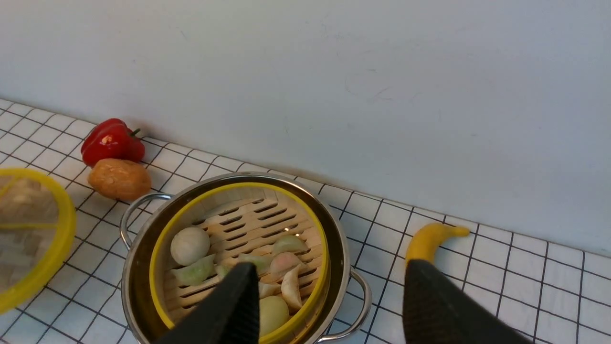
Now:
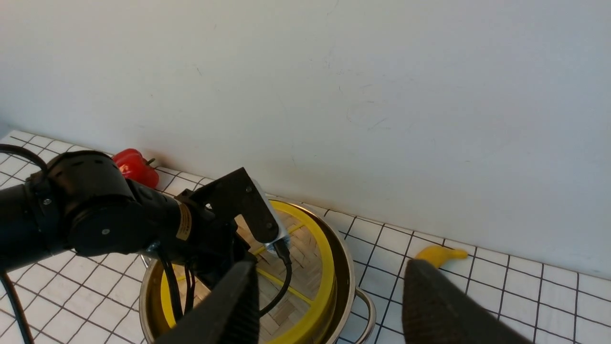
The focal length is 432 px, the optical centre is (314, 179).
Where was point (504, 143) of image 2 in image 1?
[514, 116]
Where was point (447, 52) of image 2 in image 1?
[456, 14]
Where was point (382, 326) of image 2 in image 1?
[379, 306]
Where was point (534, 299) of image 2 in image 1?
[538, 279]
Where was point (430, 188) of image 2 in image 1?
[432, 164]
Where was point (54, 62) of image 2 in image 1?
[27, 24]
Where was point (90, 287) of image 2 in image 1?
[75, 265]
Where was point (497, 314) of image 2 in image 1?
[499, 295]
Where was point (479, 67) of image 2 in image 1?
[492, 32]
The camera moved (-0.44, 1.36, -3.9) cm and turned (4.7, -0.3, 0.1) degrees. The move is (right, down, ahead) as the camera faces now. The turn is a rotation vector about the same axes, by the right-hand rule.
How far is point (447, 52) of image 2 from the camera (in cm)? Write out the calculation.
Same point in image 1: (456, 14)
Lens distortion: small
Without the rotation = (456, 14) rotated by (-4.7, 0.3, -0.1) degrees = (454, 53)
Disparity in x = 454 − 447 = 7 px, too small to triangulate
Depth by eye ≈ 46.7 cm
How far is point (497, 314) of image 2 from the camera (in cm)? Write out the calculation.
Same point in image 1: (499, 295)
Lens distortion: small
Without the rotation = (499, 295) rotated by (-4.7, 0.3, -0.1) degrees = (507, 334)
Disparity in y = 334 − 314 = 20 px
Pixels from centre = 334 − 179 = 155 px
Depth = (focal length × move down − pixels from centre × move ahead) ÷ disparity = (432 × 1.36 − 155 × (-3.9)) ÷ 20 = (587.52 − (-604.5)) ÷ 20 = 1192.02 ÷ 20 = 59.6 cm
